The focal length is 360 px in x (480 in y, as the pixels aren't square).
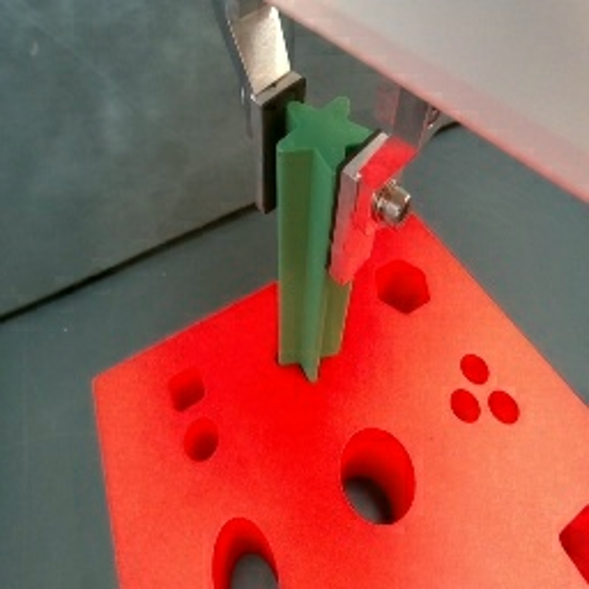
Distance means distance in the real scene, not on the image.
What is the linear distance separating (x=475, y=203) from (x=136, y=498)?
0.34 metres

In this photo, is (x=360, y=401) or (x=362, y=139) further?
(x=360, y=401)

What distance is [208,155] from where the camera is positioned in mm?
318

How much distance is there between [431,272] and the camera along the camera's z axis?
0.23m

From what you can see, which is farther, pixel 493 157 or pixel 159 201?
pixel 493 157

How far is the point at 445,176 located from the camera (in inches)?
14.37

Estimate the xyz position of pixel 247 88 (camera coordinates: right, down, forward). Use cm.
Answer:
(-1.4, -5.5, 12.6)

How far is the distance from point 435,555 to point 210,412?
117mm

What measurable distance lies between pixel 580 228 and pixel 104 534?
16.40 inches

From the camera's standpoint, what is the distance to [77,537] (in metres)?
0.21

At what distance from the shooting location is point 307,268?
16.0 centimetres

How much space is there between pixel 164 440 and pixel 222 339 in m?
0.05

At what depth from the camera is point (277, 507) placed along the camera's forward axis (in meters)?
0.17

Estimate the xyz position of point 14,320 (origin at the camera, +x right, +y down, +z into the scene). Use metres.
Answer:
(-0.220, 0.015, 0.288)

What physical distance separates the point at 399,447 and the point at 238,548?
0.09 metres

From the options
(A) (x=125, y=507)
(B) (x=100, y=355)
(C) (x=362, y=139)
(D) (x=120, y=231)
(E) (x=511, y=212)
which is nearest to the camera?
(C) (x=362, y=139)

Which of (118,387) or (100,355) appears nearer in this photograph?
(118,387)

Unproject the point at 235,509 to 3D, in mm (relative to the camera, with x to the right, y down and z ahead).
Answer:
(-24, 74, 166)

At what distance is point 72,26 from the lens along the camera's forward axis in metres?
0.28

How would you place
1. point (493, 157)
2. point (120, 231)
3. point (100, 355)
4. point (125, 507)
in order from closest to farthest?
point (125, 507) < point (100, 355) < point (120, 231) < point (493, 157)

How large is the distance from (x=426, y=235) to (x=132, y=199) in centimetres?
23.6

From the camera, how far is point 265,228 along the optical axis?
13.10 inches

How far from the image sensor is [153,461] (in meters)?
0.18
